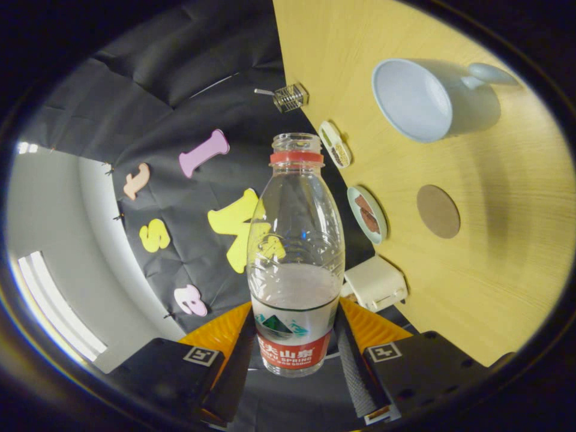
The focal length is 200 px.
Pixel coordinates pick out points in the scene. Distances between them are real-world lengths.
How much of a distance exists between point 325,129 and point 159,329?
6.908 ft

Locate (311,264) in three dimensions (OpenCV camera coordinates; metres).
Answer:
(0.012, 0.029, 0.099)

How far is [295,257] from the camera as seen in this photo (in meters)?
0.099

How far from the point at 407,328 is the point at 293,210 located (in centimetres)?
105.6

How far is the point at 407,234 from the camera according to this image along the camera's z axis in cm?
42.9

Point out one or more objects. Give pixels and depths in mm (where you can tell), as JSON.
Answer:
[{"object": "uncapped bottle", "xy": [295, 264], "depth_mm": 98}, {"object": "coaster", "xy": [437, 210], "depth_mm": 264}, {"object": "cup", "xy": [419, 99]}]

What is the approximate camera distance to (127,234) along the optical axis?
1059mm

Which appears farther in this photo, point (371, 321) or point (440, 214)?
point (440, 214)

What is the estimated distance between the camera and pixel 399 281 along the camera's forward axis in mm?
468

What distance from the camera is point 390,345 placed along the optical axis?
0.204 ft

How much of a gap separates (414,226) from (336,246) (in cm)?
37.0

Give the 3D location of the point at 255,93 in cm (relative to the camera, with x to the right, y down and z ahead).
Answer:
(-16.6, -70.1, 79.0)

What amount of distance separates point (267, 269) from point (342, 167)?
59.8 centimetres

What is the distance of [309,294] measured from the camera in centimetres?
9.8

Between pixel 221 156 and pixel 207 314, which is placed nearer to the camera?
pixel 221 156

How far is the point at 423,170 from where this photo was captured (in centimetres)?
25.8

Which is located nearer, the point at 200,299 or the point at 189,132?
the point at 189,132

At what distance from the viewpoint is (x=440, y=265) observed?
31.6cm
